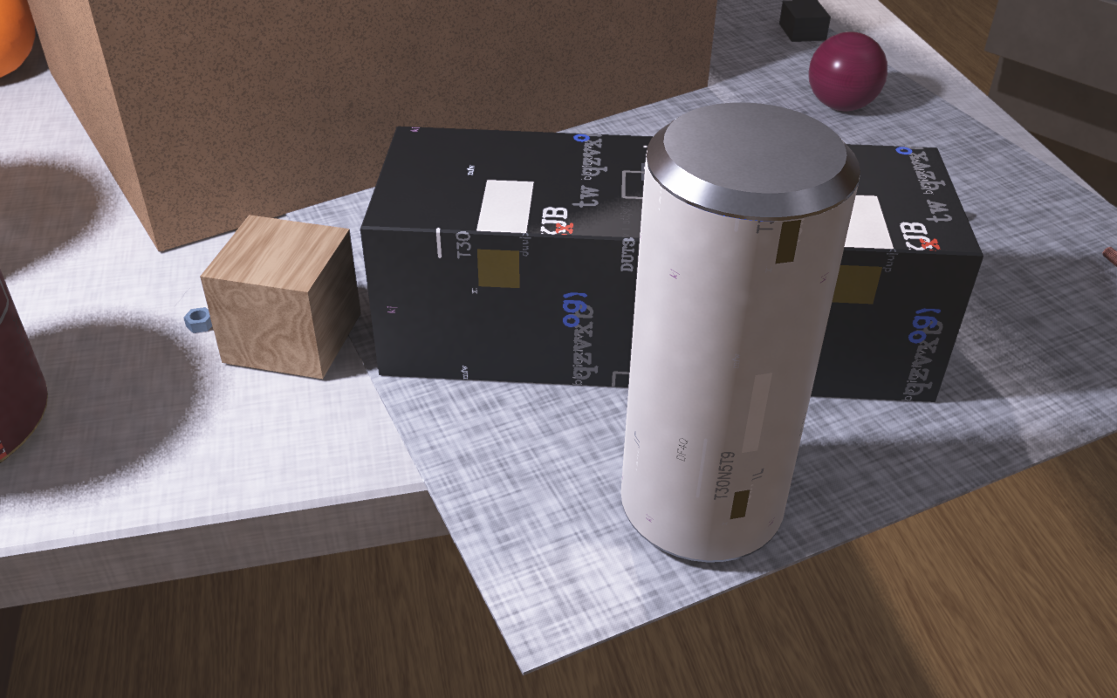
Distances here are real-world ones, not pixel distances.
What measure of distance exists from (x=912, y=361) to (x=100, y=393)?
0.964ft

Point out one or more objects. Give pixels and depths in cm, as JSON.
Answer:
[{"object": "can", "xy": [729, 321], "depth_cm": 26.7}, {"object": "cube", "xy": [283, 296], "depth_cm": 37.3}]

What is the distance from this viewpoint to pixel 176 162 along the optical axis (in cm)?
43.8

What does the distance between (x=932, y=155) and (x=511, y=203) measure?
0.159m

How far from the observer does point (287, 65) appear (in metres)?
0.441

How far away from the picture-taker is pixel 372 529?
1.198 ft

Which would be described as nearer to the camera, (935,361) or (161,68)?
(935,361)

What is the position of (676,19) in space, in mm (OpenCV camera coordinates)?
(60, -168, 542)

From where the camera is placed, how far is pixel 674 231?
0.260m

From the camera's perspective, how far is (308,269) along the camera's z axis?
38.0cm

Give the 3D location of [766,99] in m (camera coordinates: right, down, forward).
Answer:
(0.112, -0.134, 0.571)

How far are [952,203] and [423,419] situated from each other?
7.88 inches

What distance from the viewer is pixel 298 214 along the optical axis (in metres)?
0.480

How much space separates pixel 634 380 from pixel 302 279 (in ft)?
0.446

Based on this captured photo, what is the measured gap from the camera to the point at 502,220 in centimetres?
35.8

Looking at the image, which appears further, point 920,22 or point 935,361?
point 920,22

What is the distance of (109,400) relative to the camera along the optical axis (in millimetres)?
388

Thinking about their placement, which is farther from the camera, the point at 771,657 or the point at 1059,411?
the point at 771,657
